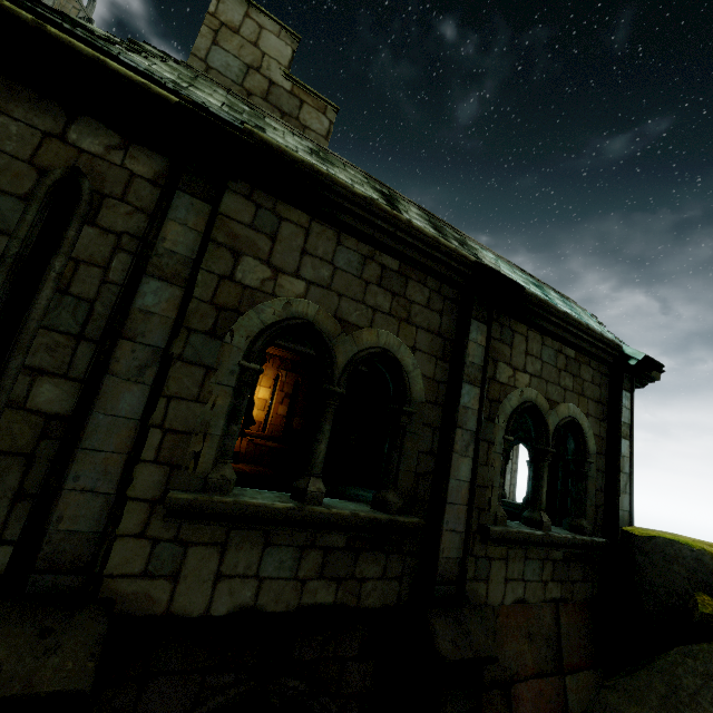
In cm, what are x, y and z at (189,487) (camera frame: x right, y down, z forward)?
(-144, 113, 308)

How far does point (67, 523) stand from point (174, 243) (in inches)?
95.1

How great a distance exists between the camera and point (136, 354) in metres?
3.02

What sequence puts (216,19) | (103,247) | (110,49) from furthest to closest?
(216,19)
(110,49)
(103,247)

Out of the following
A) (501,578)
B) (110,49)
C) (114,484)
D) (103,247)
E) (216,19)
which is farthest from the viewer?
(216,19)

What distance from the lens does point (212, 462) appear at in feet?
10.5

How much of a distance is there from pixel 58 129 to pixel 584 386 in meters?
7.66

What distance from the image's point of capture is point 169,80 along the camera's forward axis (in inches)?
151

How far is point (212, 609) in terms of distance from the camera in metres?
3.06

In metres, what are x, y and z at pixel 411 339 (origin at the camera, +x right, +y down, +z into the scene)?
(0.69, -0.22, 4.46)

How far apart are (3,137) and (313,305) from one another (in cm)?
282

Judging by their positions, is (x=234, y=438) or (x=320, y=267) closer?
(x=234, y=438)

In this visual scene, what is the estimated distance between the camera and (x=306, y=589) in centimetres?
347

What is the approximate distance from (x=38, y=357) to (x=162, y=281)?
108 cm

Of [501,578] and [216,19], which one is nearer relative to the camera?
[501,578]

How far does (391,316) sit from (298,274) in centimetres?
125

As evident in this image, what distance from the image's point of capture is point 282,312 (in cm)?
367

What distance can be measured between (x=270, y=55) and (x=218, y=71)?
1.01m

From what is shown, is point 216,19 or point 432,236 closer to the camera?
point 432,236

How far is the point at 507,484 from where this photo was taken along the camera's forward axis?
2045cm

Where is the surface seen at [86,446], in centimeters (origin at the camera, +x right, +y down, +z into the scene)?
(-211, 70, 279)

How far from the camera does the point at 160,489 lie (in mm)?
2969

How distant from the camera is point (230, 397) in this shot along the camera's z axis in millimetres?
3324
